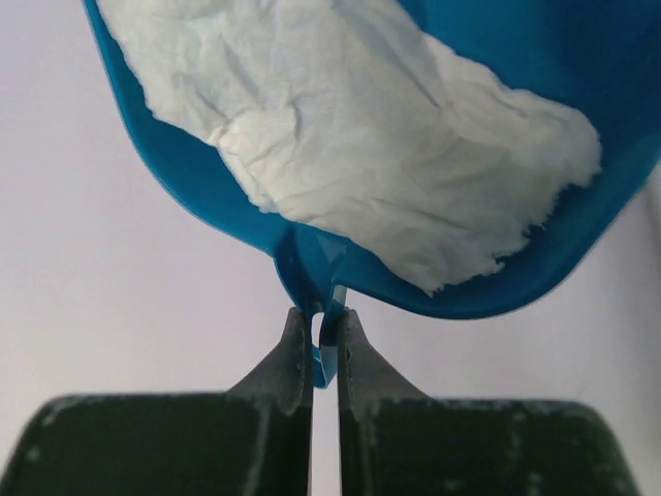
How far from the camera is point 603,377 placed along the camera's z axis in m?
0.481

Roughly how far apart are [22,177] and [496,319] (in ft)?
1.531

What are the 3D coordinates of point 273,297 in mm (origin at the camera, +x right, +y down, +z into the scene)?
(-56, 42, 370)

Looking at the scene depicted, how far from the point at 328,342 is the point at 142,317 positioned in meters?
0.258

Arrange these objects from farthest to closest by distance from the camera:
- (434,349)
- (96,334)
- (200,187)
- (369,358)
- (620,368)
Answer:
1. (620,368)
2. (434,349)
3. (96,334)
4. (200,187)
5. (369,358)

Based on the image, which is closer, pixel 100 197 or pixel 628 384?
pixel 100 197

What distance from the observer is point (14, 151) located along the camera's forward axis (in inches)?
12.50

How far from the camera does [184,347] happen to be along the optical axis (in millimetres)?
335

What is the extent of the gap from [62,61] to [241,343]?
0.278 meters

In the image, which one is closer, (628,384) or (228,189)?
(228,189)

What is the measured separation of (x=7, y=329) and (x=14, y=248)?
6.1 cm

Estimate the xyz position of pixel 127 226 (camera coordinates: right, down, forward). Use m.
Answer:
(-0.174, -0.021, 0.337)

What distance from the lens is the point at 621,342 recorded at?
0.490 metres

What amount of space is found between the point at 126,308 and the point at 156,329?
2.9 cm

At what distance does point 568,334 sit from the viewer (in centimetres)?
47.0

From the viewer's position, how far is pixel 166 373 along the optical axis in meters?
0.331

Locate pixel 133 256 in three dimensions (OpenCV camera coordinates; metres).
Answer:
(-0.167, 0.005, 0.334)

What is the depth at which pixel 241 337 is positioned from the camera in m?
0.354

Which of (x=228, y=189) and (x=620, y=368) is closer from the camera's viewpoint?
(x=228, y=189)

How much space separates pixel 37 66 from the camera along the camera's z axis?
32.5cm

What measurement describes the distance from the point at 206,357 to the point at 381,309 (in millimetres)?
174

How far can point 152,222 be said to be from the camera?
13.58 inches

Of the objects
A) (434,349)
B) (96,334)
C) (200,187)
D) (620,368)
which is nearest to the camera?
(200,187)
